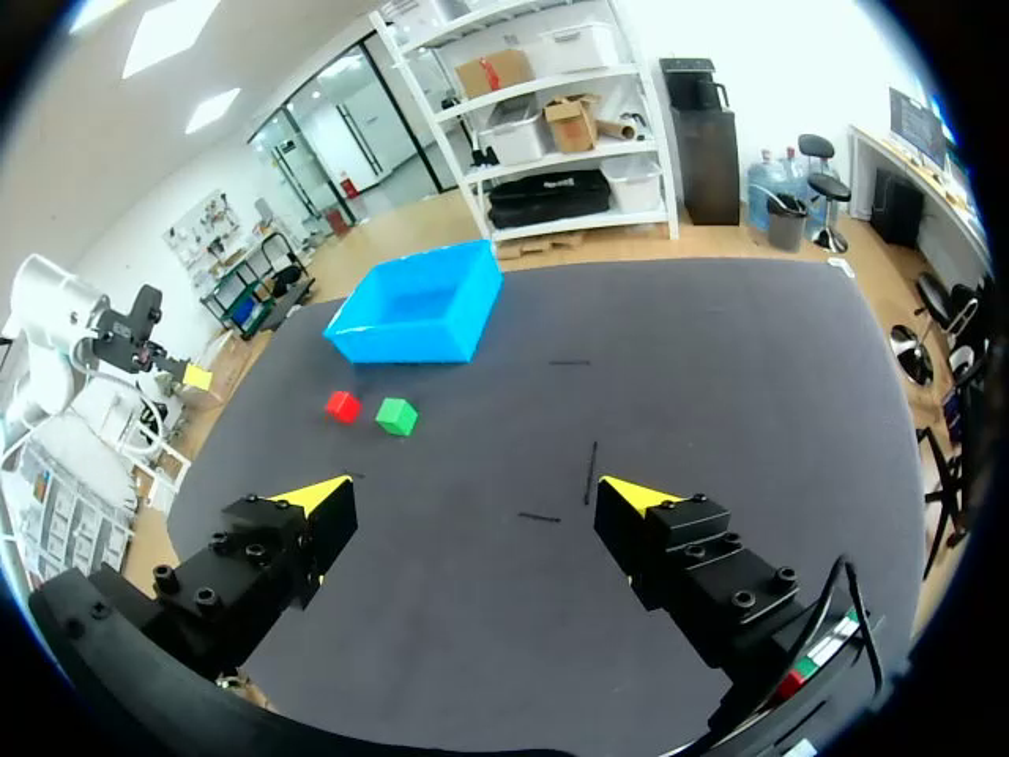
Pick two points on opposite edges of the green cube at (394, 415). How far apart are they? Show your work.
Real span ≈ 4.5 cm
Opposite edges: (380, 408), (415, 426)
Apparent span = √((415 - 380)² + (426 - 408)²) = 39 px
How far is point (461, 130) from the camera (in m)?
2.64
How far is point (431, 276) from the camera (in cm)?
51.2
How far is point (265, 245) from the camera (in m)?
3.23
